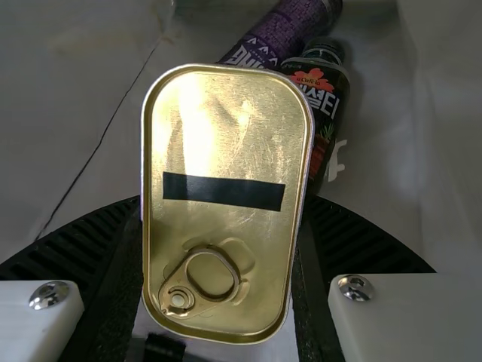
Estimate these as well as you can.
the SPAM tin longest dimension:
10cm
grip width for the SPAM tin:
5cm
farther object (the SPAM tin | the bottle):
The bottle
